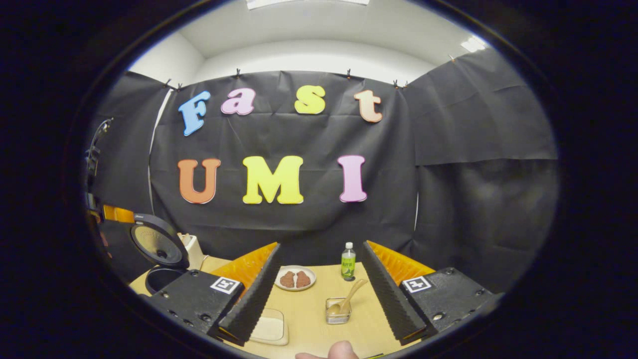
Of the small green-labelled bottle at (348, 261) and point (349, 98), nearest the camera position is the small green-labelled bottle at (348, 261).
